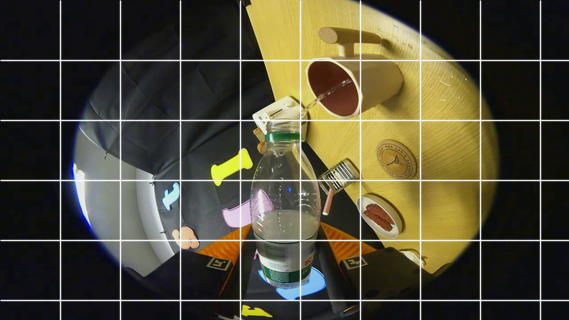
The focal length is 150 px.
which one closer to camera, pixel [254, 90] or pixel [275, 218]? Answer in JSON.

{"value": "pixel [275, 218]"}

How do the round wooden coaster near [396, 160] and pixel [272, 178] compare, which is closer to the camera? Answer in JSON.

{"value": "pixel [272, 178]"}

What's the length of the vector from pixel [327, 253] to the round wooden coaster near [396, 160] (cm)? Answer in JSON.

{"value_cm": 23.5}

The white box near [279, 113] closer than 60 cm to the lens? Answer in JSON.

{"value": true}

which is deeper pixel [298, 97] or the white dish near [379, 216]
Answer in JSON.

{"value": "pixel [298, 97]"}

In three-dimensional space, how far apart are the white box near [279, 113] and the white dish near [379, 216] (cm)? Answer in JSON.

{"value_cm": 45.2}

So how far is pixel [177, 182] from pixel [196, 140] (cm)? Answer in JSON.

{"value_cm": 42.8}

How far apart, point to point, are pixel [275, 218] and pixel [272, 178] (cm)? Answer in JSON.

{"value_cm": 3.5}

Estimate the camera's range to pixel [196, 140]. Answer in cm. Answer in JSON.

{"value_cm": 97.3}

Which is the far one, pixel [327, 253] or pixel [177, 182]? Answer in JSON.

{"value": "pixel [177, 182]"}

